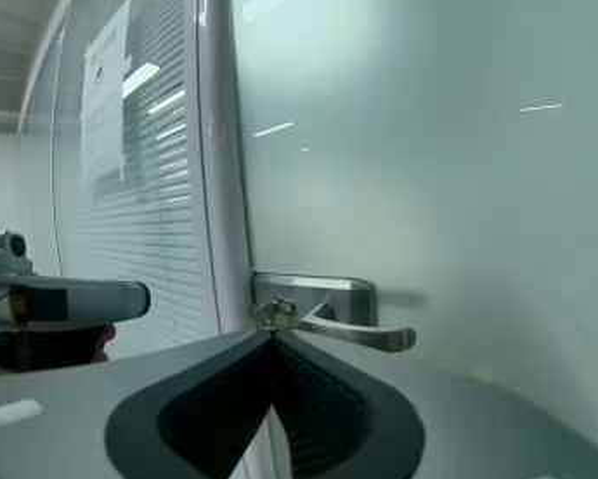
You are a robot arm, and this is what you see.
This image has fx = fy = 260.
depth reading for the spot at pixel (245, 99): 34.2 cm
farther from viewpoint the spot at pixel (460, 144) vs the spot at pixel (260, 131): the spot at pixel (260, 131)
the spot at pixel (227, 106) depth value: 33.7 cm
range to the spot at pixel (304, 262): 34.3 cm
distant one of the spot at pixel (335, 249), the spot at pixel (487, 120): the spot at pixel (335, 249)
